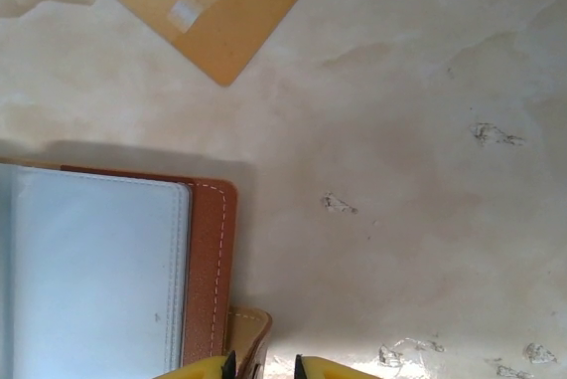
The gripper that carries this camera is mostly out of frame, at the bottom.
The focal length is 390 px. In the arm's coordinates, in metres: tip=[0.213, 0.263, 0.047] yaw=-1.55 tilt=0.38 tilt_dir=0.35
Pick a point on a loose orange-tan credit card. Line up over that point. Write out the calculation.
Loose orange-tan credit card: at (208, 15)
Spot straight below the gripper: (279, 321)
Gap right in the picture ≈ -0.023 m
Gap up in the picture ≈ 0.101 m
Picture right, in the arm's axes = (cos(yaw), sin(yaw)) = (cos(-1.55), sin(-1.55)) = (0.021, -1.000)
Picture up, in the arm's axes = (-sin(yaw), cos(yaw)) = (1.000, 0.021)
Move = gap right * picture right + gap up * picture up = -0.023 * (0.021, -1.000) + 0.101 * (1.000, 0.021) = (0.101, 0.025) m
Target = tip + move = (0.213, 0.263) + (0.101, 0.025) = (0.314, 0.288) m
Length of the move = sqrt(0.101^2 + 0.025^2) = 0.104 m
Lined up before the move (within 0.02 m)? 0.104 >= 0.02, so no
